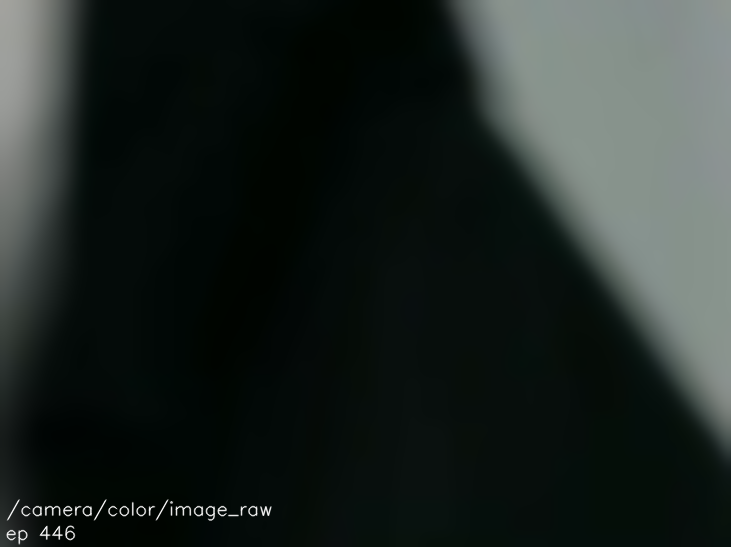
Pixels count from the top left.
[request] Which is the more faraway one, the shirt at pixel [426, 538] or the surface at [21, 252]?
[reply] The shirt at pixel [426, 538].
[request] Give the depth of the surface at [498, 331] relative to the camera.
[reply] 40.1 cm.
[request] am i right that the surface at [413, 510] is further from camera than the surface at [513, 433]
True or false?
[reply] False.
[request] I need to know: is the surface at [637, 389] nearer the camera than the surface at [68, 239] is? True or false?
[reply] False.
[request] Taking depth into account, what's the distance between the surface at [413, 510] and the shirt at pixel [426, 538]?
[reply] 0.7 cm.
